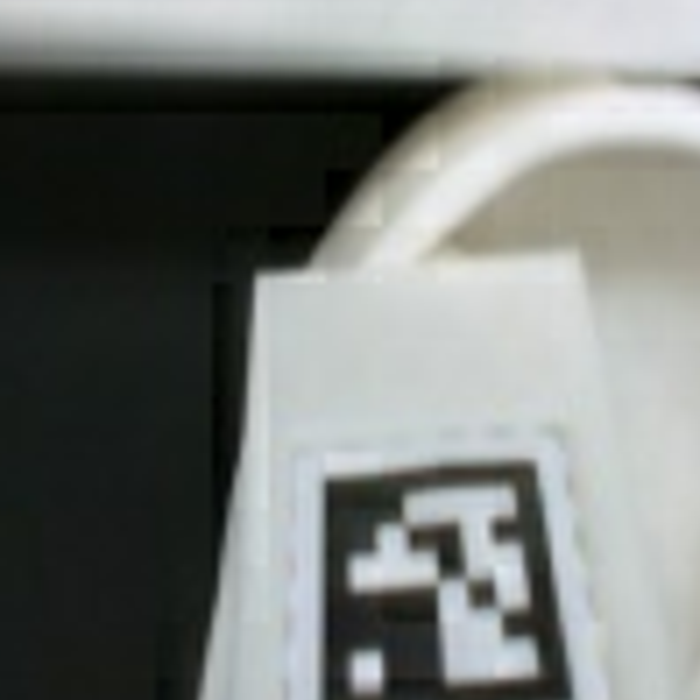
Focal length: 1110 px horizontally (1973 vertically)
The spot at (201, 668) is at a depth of 0.166 m.
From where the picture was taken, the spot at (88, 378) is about 0.161 m away.
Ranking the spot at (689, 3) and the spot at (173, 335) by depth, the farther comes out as the spot at (173, 335).
